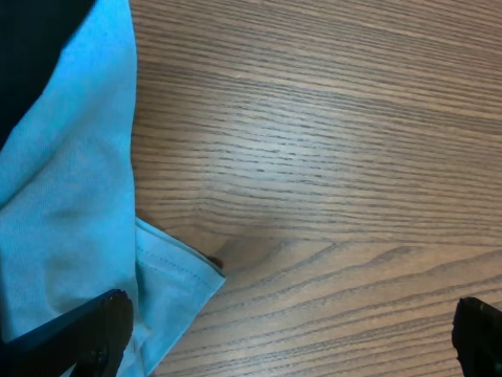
To reach the light-blue garment at pixel (x=74, y=245), the hand has to go left.
